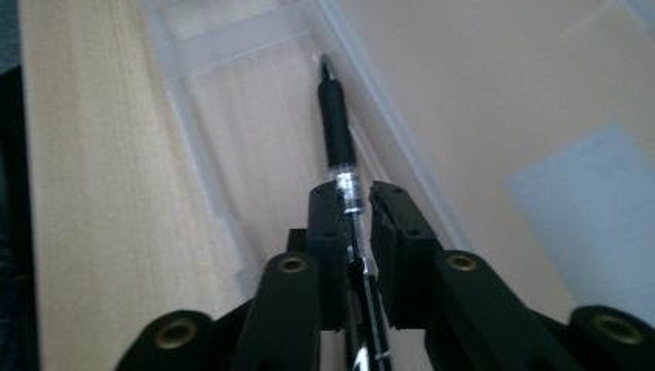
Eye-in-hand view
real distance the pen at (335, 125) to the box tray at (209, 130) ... 57 mm
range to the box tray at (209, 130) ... 146 mm
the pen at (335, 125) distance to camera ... 129 mm
